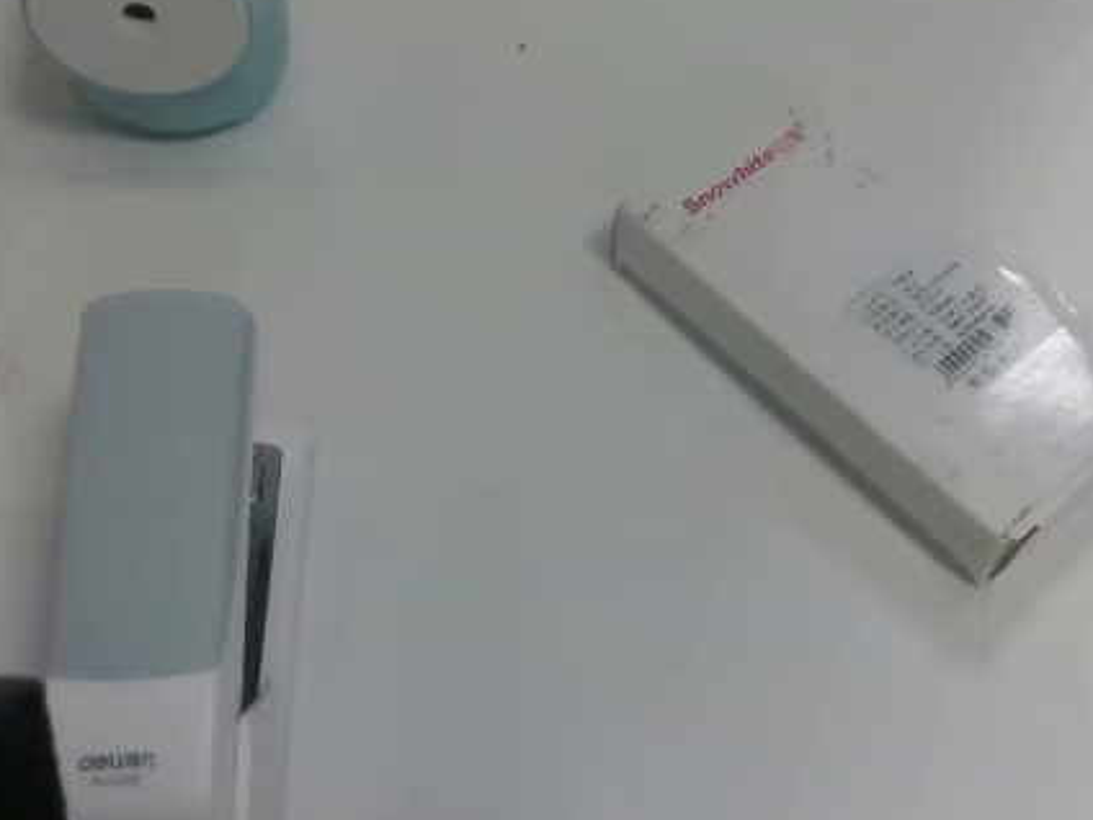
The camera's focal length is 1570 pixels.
**Along whichever side is longest, how long is the white box? A rough figure will do.**
~15 cm

**Tell me if the white box would slide into a 10 cm opening without touching the sides.**
Yes

**How far is the white box near (980, 400) located from the stapler near (179, 573)? A rough figure will do.**
~21 cm

